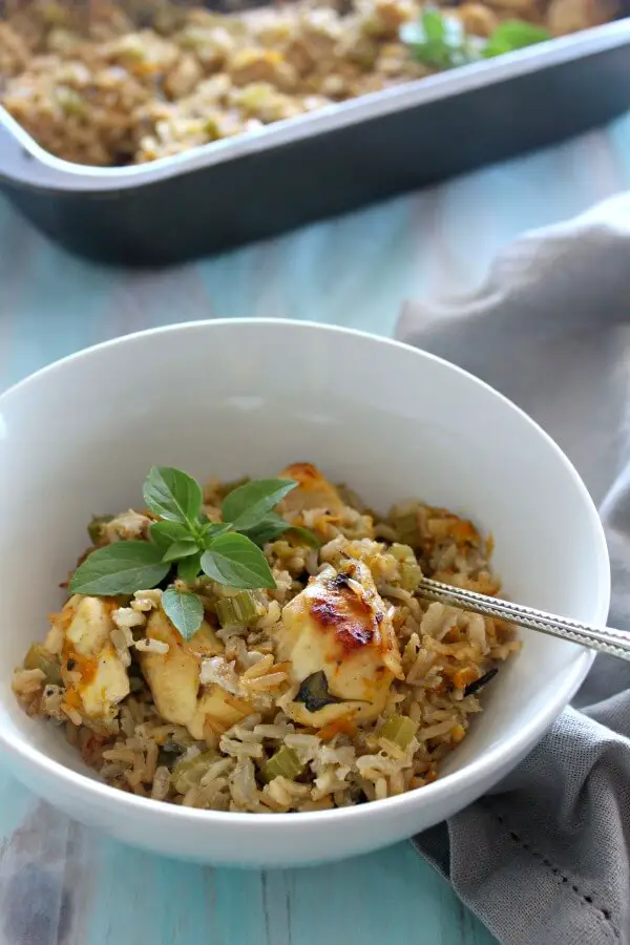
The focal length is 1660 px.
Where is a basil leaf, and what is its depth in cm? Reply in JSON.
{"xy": [120, 569], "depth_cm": 46.2}
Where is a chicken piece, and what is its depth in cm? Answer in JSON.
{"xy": [339, 647], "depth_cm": 43.4}
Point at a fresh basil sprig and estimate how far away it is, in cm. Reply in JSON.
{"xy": [191, 544], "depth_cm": 46.6}
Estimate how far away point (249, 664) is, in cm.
44.5
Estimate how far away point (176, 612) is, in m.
0.444
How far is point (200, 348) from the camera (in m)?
0.512
